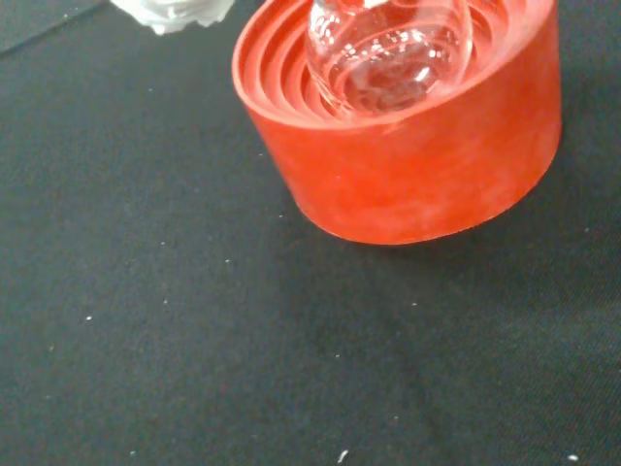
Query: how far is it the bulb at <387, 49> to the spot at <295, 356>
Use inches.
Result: 3.7 inches
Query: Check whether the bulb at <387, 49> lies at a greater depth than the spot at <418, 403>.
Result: Yes
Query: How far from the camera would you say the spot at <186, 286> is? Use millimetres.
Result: 203 millimetres
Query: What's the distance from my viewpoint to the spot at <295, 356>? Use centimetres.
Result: 17.2 centimetres
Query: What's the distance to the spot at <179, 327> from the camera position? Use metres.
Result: 0.193 metres
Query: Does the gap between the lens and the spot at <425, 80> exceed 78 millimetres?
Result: Yes
